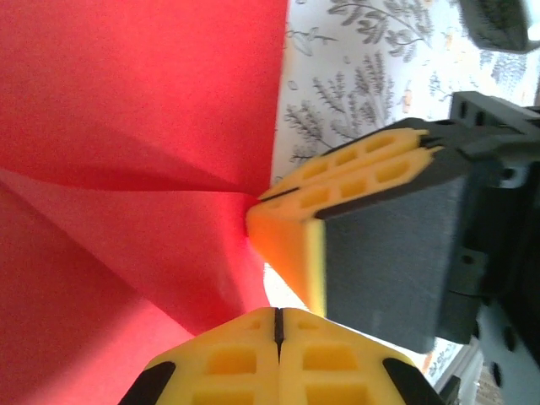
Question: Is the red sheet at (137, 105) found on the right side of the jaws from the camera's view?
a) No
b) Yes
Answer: a) No

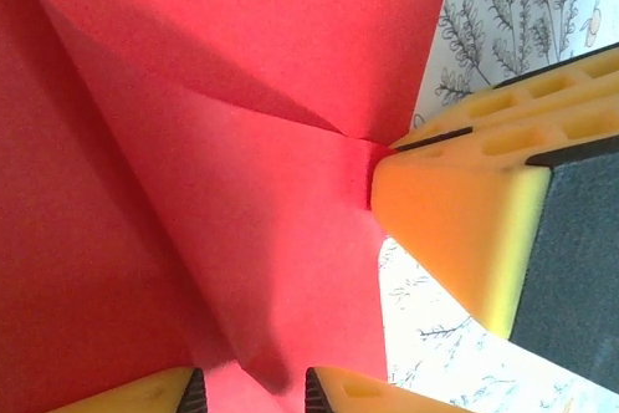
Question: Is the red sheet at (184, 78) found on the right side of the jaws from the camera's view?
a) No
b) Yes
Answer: a) No

